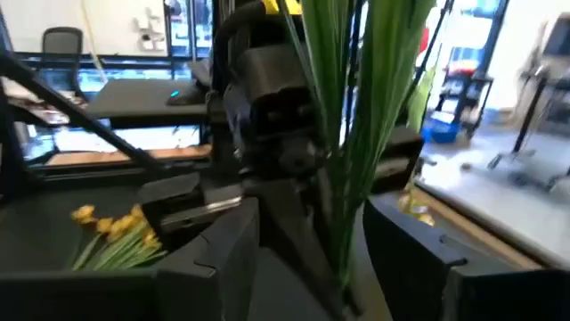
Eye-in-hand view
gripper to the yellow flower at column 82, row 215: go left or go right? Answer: Left.
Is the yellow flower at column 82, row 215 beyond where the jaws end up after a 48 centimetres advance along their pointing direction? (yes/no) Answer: No.
